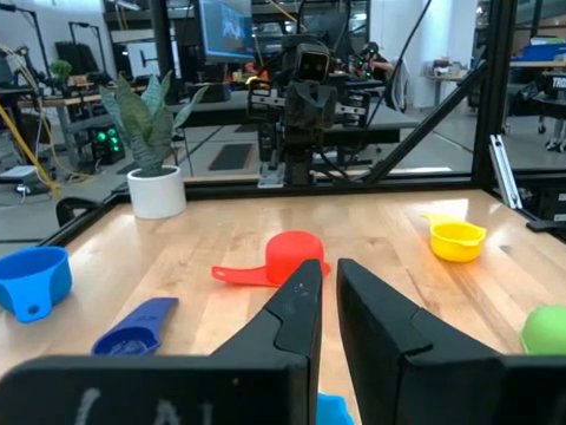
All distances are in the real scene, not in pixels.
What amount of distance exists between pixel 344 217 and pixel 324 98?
200 mm

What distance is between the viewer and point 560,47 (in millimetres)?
3172

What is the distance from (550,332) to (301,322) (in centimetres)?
34.1

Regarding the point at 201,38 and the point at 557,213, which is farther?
the point at 201,38

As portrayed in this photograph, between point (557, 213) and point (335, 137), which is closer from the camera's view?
point (557, 213)

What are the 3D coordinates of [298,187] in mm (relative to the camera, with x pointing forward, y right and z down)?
(759, 32, -50)

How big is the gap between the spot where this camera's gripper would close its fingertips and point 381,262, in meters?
0.40

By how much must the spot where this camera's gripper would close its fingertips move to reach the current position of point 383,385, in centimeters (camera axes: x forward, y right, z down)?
(-4.1, 0.5, 1.1)

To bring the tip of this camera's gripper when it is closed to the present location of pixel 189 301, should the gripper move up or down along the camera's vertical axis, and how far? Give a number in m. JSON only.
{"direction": "down", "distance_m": 0.081}

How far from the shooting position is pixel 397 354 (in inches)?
2.38

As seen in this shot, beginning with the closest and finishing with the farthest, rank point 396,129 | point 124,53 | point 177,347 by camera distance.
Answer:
1. point 177,347
2. point 396,129
3. point 124,53

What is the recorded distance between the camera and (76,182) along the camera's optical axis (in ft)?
12.27

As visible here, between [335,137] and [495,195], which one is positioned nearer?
[495,195]

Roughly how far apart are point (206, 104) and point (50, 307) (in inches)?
33.27

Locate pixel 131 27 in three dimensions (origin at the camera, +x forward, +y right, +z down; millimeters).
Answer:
(4514, -1770, -2159)

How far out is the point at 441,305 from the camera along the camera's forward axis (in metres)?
0.40

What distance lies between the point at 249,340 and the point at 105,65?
545.5cm

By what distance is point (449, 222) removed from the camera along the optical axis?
0.51 meters

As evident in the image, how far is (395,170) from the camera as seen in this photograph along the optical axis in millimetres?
820

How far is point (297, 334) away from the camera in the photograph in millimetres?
65

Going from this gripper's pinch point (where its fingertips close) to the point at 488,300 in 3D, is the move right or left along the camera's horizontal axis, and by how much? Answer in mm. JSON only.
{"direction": "right", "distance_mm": 208}

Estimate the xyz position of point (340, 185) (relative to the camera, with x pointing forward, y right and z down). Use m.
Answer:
(0.753, 0.113, -0.052)

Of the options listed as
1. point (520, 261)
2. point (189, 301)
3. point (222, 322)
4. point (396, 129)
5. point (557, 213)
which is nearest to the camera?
point (222, 322)

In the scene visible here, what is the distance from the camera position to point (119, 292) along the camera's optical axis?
1.521 ft

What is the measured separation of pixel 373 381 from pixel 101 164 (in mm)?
4612

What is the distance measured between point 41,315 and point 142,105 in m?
0.35

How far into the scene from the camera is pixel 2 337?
39.5cm
